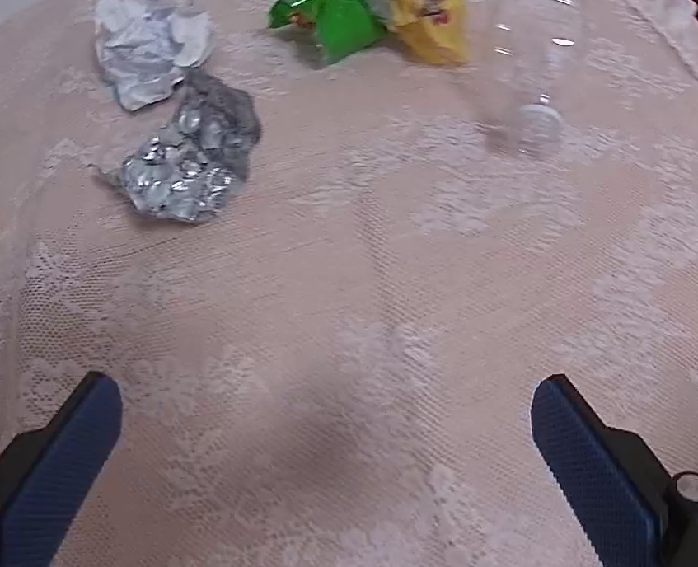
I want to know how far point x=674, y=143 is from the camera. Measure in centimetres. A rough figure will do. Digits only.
27

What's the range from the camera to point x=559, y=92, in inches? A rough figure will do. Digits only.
11

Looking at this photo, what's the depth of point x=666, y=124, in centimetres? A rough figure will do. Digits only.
27

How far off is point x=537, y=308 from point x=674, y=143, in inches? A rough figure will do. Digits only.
6

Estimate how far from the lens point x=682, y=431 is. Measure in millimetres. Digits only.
193

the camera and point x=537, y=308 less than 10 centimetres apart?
nope

